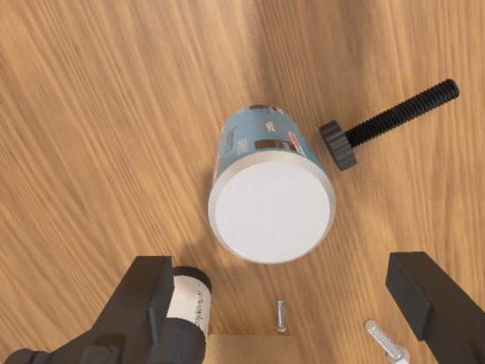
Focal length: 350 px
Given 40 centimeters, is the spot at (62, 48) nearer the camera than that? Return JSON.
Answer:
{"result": true}
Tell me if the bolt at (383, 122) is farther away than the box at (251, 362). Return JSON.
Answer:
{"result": false}
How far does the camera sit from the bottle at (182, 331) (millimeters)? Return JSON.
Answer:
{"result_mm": 269}
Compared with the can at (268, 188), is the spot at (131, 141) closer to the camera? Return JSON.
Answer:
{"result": false}
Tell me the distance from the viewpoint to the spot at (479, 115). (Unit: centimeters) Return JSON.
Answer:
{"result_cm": 28.3}
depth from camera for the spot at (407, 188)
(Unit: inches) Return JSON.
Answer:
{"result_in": 12.1}
